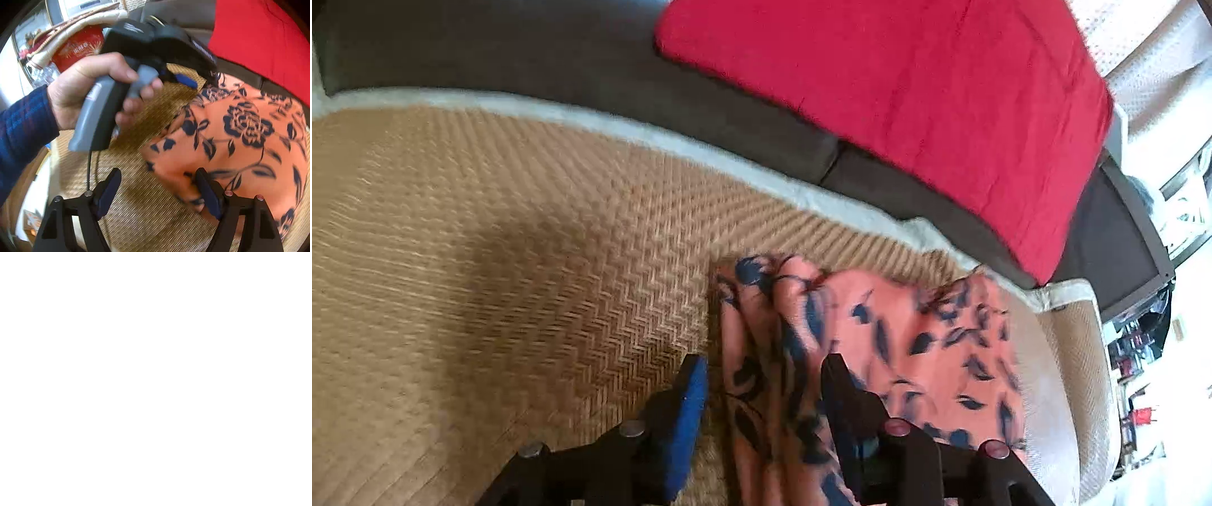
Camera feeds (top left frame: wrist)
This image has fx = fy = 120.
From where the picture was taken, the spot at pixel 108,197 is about 3.0 inches away.
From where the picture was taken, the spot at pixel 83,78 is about 3.0 inches away.
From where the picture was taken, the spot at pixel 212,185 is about 3.0 inches away.
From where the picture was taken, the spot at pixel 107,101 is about 3.8 inches away.
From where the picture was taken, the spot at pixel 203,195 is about 3.3 inches away.
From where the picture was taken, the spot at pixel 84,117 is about 3.5 inches away.
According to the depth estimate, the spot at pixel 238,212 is 1.8 inches from the camera.
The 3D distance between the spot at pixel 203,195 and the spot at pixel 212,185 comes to 0.6 inches.
